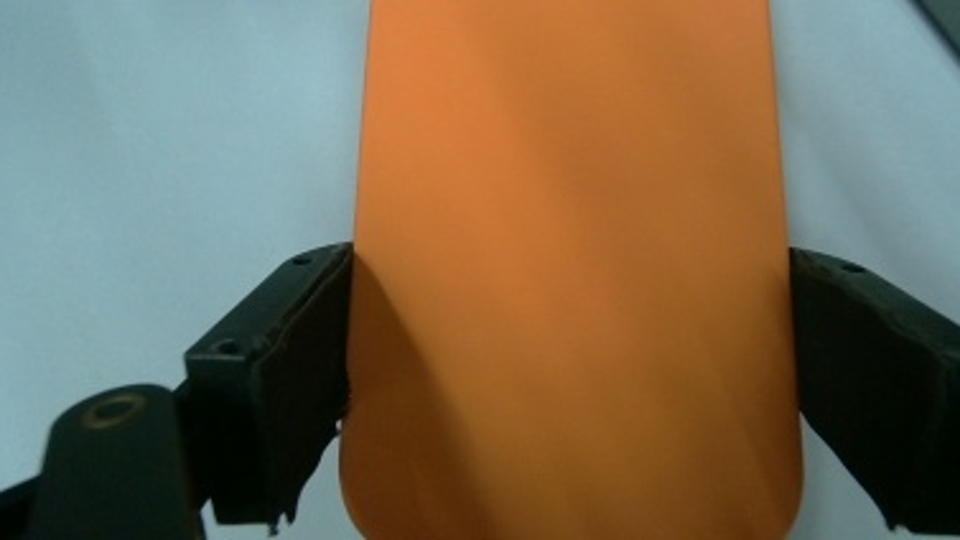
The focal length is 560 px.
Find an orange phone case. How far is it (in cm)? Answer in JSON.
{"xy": [569, 357], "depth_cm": 7.8}
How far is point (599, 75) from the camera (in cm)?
8.7
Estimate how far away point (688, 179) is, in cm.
8.4
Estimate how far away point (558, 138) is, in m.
0.085
